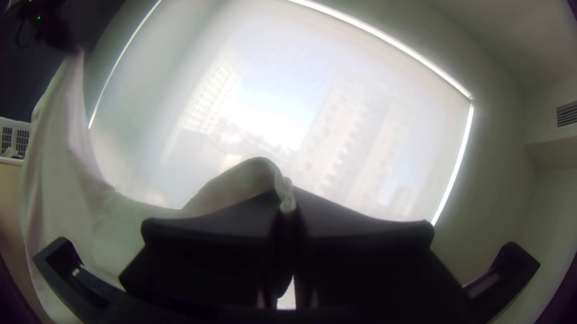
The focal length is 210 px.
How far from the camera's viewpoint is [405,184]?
706mm

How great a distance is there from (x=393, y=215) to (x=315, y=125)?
0.474 meters

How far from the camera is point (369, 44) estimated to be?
2.570 feet

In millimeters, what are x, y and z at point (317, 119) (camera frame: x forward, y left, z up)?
(765, -106, 69)

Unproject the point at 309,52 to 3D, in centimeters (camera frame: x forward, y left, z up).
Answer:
(80.0, -8.3, 35.1)

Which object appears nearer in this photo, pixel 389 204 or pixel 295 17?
pixel 389 204

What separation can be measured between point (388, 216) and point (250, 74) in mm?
791

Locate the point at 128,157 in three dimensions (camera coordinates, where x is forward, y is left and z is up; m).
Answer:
(0.828, 0.831, -0.104)

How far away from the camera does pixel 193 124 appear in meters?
0.809

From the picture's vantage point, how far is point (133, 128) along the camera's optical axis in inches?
33.19

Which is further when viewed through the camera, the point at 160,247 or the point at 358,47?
the point at 358,47

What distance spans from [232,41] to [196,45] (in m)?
0.191

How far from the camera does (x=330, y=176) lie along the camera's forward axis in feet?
2.414

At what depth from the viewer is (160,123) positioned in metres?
0.828

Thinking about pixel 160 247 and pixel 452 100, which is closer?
pixel 160 247

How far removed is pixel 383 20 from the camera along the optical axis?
776 millimetres

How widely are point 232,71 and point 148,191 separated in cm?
69.2

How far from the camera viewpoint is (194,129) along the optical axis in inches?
31.76

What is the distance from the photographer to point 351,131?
0.749 m

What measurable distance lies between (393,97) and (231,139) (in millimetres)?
673

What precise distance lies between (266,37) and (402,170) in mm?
792
